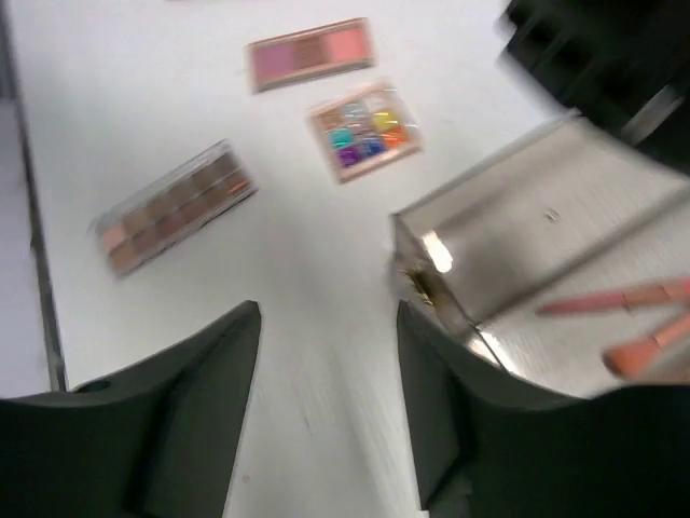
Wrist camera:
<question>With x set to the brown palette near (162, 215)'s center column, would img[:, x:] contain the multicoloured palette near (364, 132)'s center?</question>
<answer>Yes</answer>
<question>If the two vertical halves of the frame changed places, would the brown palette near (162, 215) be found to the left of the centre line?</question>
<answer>No</answer>
